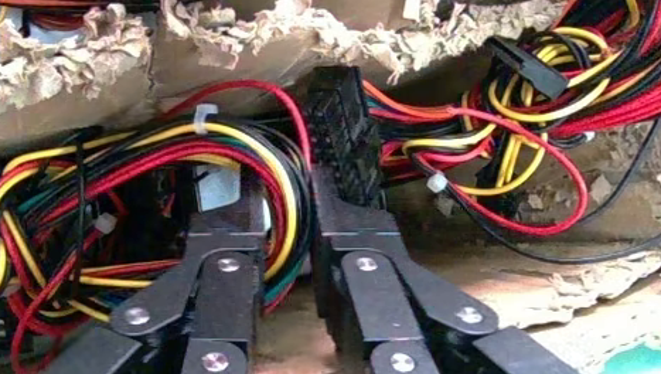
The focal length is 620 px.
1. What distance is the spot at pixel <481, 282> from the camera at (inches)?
About 7.8in from the camera.
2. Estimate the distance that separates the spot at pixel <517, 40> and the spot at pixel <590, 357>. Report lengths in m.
About 0.092m, straight-line.
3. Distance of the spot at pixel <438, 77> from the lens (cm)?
Close to 21.9cm.
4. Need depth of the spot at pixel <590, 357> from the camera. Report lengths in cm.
15.3cm, roughly.
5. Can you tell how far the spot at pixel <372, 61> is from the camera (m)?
The depth is 0.160m.
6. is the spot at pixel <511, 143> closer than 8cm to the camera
No.
